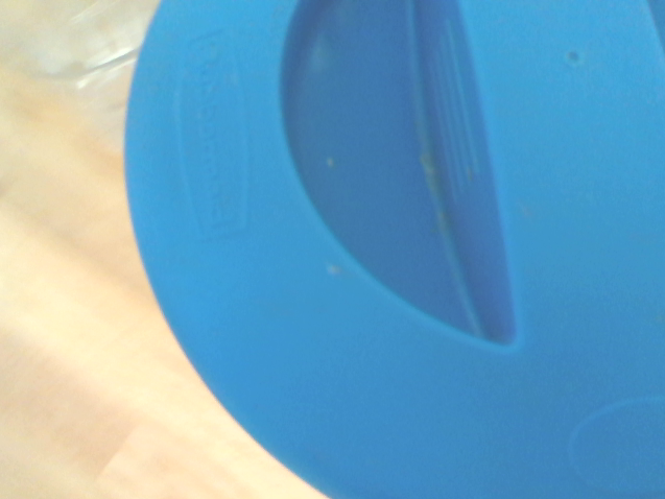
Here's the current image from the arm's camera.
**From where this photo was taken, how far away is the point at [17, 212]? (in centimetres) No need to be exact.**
About 39 cm

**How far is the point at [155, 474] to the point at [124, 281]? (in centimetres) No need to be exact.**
About 12 cm

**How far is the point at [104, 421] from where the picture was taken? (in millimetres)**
About 378 mm

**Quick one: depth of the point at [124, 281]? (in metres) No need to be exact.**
About 0.39 m

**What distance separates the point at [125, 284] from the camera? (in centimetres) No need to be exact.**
About 39 cm

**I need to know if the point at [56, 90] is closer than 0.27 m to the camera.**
No

